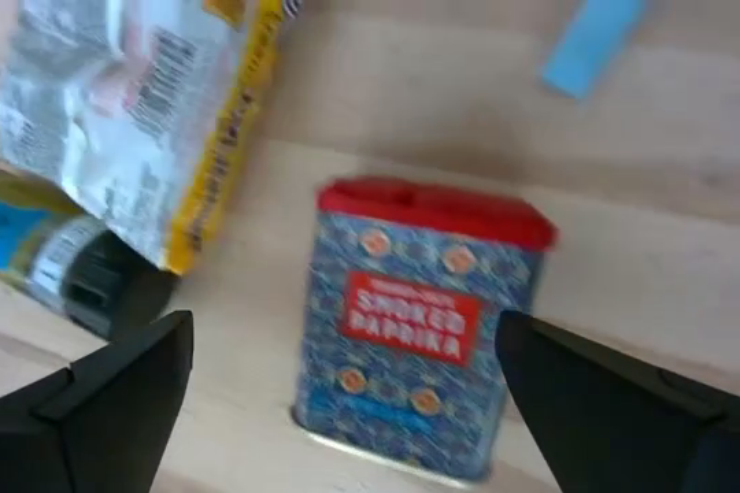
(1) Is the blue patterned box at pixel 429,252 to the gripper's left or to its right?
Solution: The answer is right.
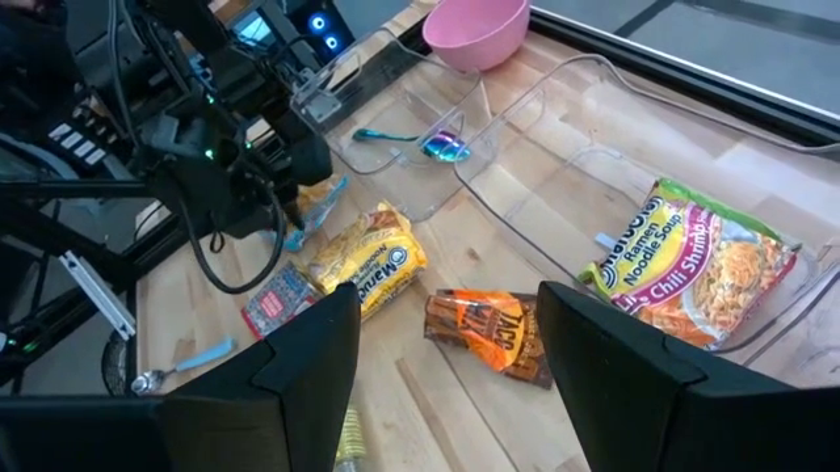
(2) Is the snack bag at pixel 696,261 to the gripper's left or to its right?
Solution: The answer is right.
